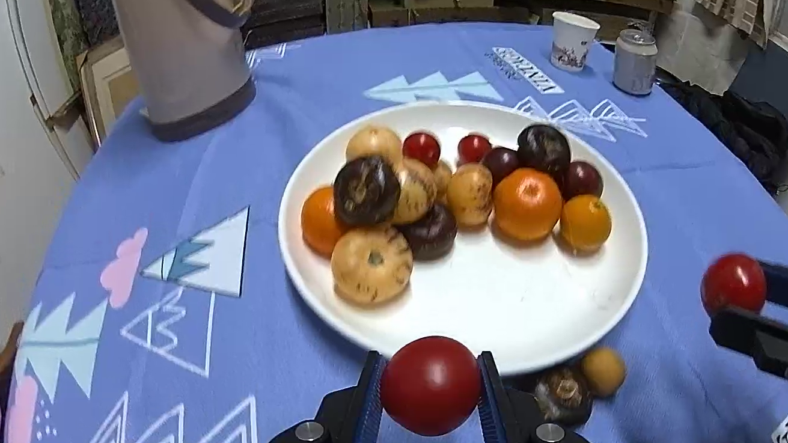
If a scanner bar swept this photo starting at its right side, which would it pass over sooner, the tall beige jug or the red tomato at column 430, row 386?
the red tomato
When the red tomato at column 430, row 386 and the tall beige jug are slid together sideways, which edge of the tall beige jug makes contact, left or right?
right
If the image is given a quarter turn counterclockwise, would the paper cup end up below or above the dark fruit at column 367, row 183?
above
If you traced a finger across the picture starting from its left side, would it hit the dark fruit at column 367, row 183 after the paper cup?
no
If depth is the z coordinate along the optical axis, pointing away from the lens, is the depth of the tall beige jug higher than that of the paper cup?
no
